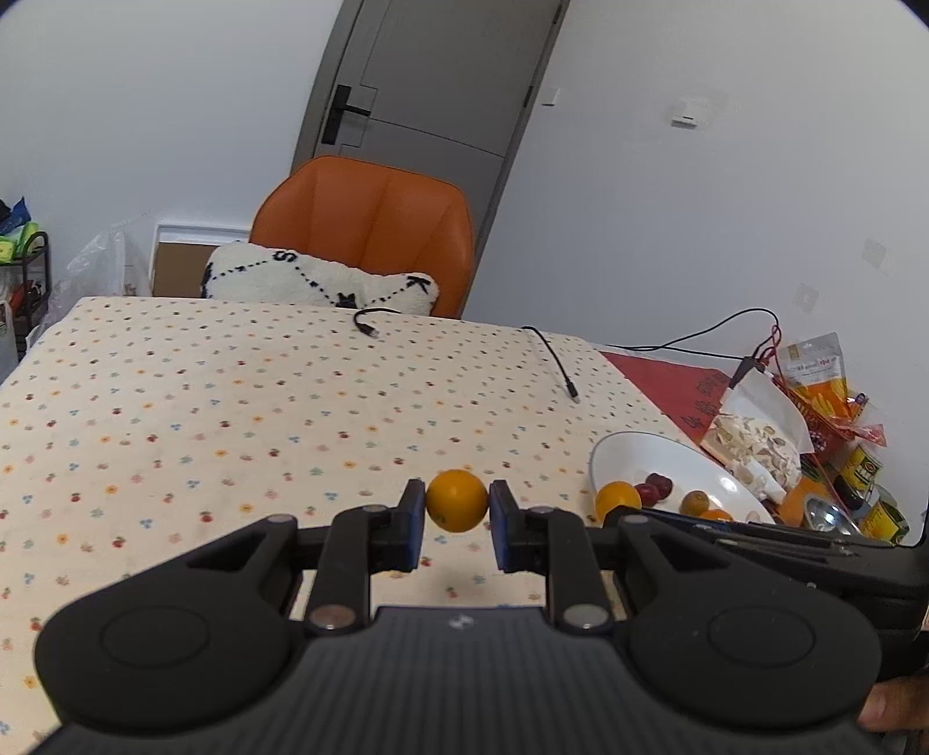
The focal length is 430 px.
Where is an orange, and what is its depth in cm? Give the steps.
Position in the image: (456, 496)
Endpoints: (456, 469), (456, 532)
Span in pixels = 532 - 469 = 63 px
True span ≈ 2.2 cm
Distance from the camera = focal length * true span / span in pixels = 430 * 2.2 / 63 = 15.0 cm
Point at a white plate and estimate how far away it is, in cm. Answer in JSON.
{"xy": [630, 457], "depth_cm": 36.0}
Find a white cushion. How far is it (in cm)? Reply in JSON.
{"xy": [240, 271], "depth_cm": 72.8}
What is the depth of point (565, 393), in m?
0.491
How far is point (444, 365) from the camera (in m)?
0.461
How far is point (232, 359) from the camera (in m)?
0.346
